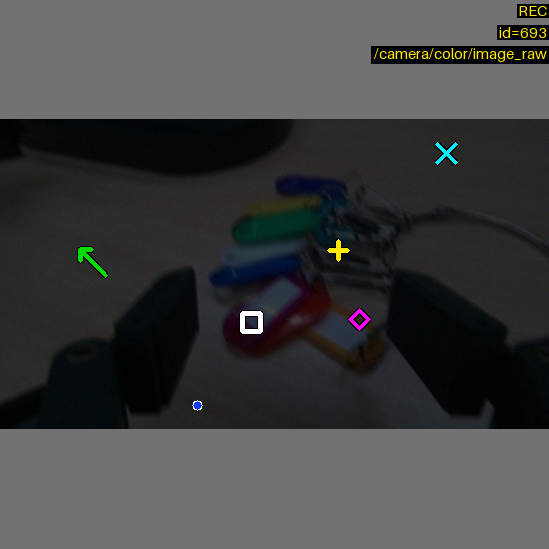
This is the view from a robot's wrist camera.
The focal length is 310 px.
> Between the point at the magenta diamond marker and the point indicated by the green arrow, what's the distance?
16.6 centimetres
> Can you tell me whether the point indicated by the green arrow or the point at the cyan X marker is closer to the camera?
The point indicated by the green arrow
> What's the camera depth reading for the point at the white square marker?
13.3 centimetres
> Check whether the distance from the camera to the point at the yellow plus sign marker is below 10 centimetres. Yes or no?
No
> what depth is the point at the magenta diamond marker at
13.4 centimetres
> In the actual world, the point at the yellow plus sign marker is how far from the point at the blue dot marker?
9.7 centimetres
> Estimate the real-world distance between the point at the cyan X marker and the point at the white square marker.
19.0 centimetres
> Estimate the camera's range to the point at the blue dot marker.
11.8 centimetres
